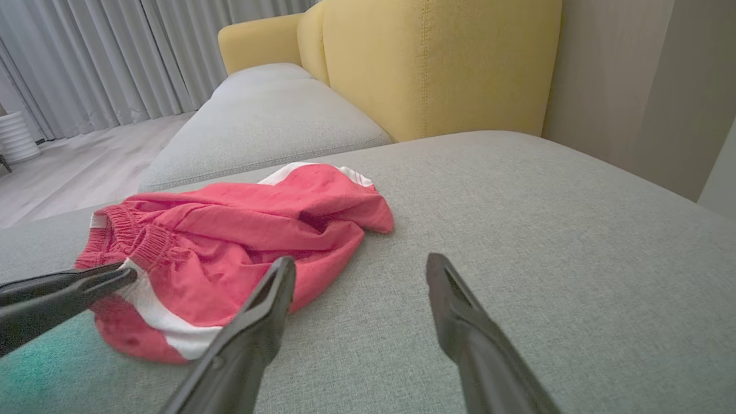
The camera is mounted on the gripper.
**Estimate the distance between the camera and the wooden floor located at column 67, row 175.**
Approximately 1.98 m.

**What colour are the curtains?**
Grey.

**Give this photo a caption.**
A gripper reaches toward a crumpled piece of clothing on a sofa.

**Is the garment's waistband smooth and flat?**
No, it's gathered and elastic.

